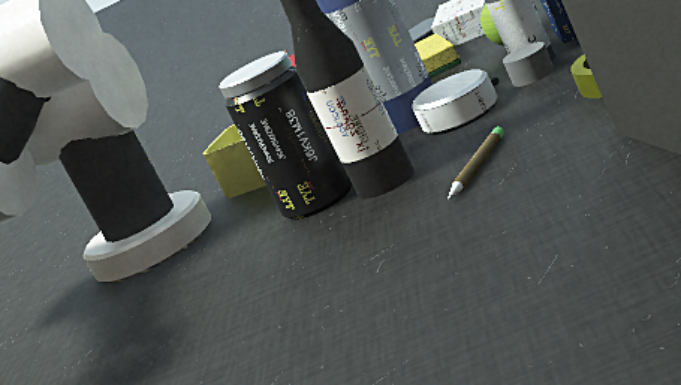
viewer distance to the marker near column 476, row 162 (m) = 1.007
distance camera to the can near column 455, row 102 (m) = 1.137
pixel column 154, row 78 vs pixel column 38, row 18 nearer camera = pixel column 38, row 18
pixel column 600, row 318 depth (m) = 0.680
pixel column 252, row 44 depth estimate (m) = 2.326
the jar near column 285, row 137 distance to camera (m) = 1.079
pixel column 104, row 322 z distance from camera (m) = 1.104
